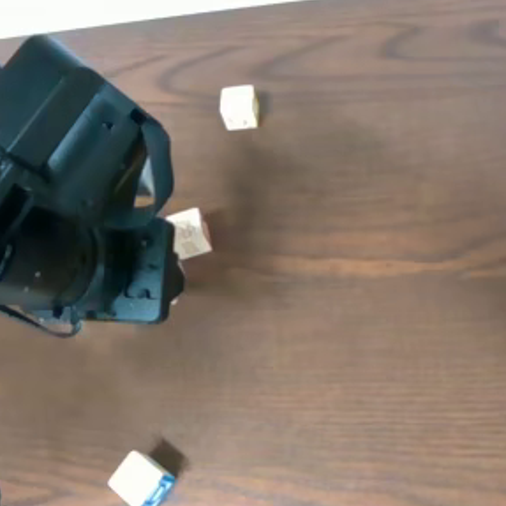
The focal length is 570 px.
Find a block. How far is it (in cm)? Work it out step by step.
Pixel: (141, 482)
Endpoints: (120, 466), (163, 500)
Size in pixels = √((163 - 120)² + (500 - 466)²) = 55 px
Physical size ≈ 4.0 cm
Distance from the camera = focal length × physical size / size in pixels = 570 × 4.0 / 55 = 41.5 cm
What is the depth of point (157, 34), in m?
0.659
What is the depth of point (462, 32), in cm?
57.0
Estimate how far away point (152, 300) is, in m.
0.351
